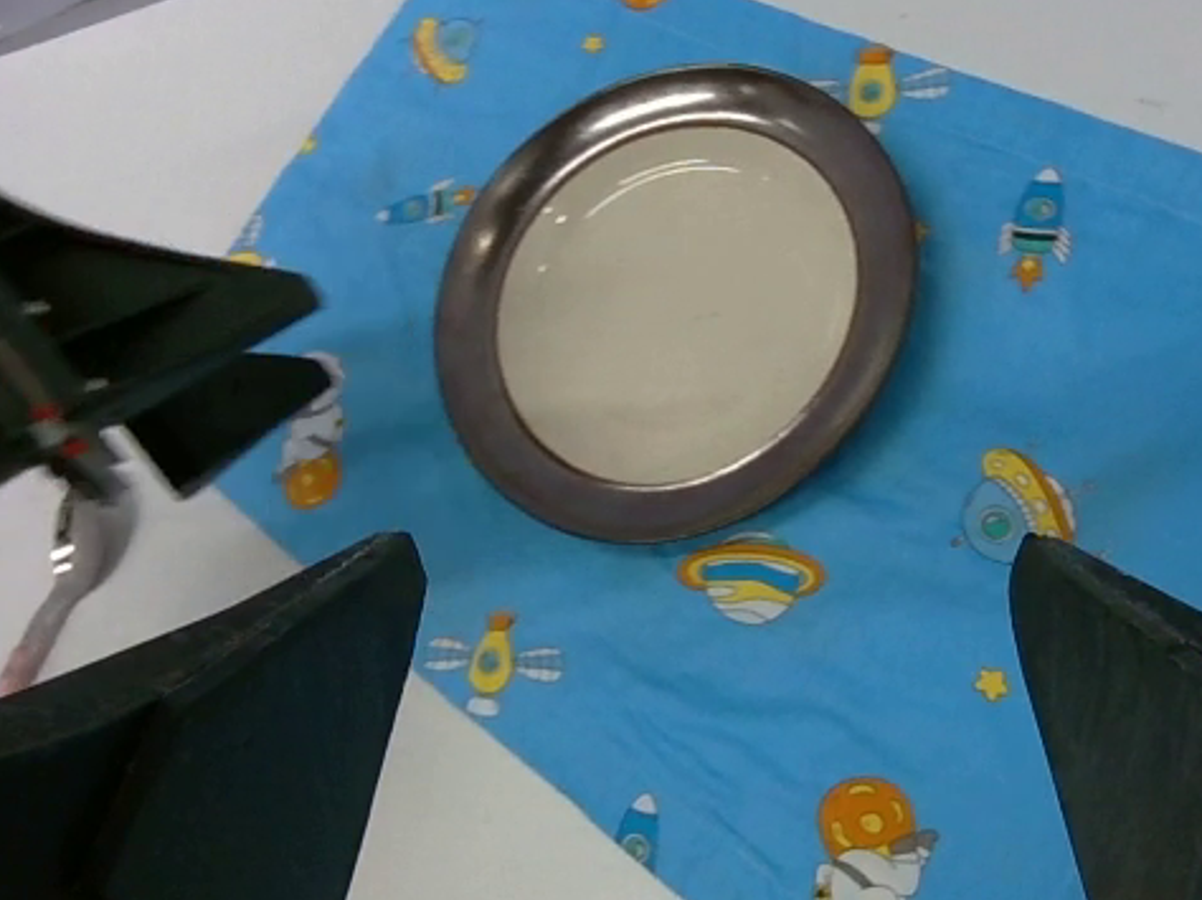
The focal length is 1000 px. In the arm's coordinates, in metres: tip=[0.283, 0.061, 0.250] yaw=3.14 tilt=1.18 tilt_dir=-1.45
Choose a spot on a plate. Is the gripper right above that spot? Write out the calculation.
Plate: pixel (675, 297)
Where the gripper would land: (925, 660)
Offset right in the picture ~ -0.098 m
Offset up in the picture ~ 0.162 m
Picture right, in the arm's axes = (cos(yaw), sin(yaw)) = (cos(3.14), sin(3.14)) = (-1.000, 0.002)
Picture up, in the arm's axes = (-sin(yaw), cos(yaw)) = (-0.002, -1.000)
Move = offset right * picture right + offset up * picture up = -0.098 * (-1.000, 0.002) + 0.162 * (-0.002, -1.000) = (0.098, -0.162) m
Target = tip + move = (0.283, 0.061) + (0.098, -0.162) = (0.381, -0.101) m
Distance to move = sqrt(0.098**2 + (-0.162)**2) = 0.189 m
Lined up (within 0.02 m)? 0.189 >= 0.02, so no
